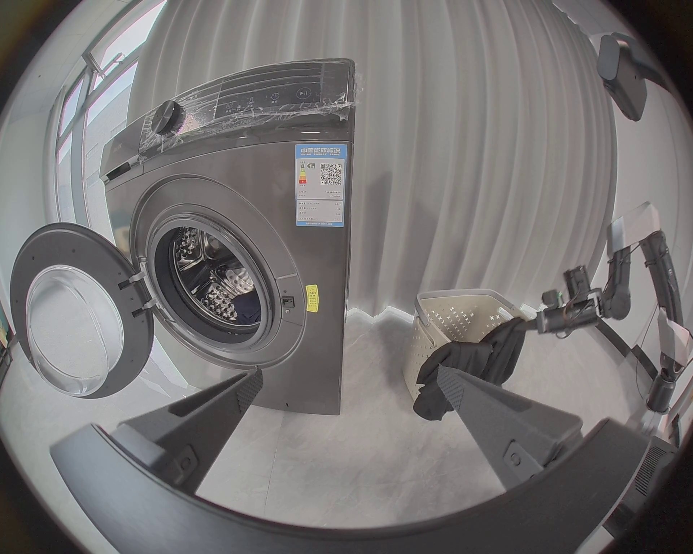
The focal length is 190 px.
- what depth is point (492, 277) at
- 910 mm
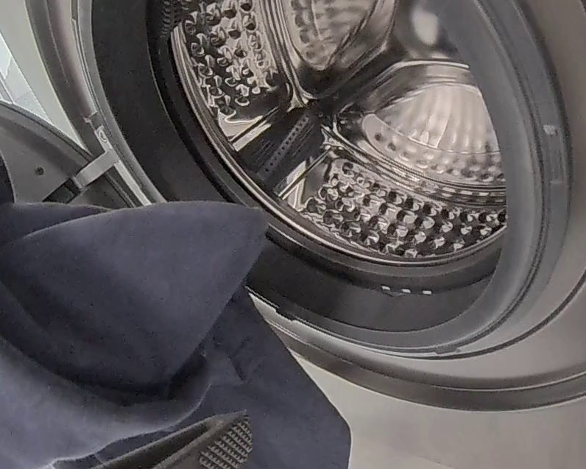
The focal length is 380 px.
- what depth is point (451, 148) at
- 459 mm
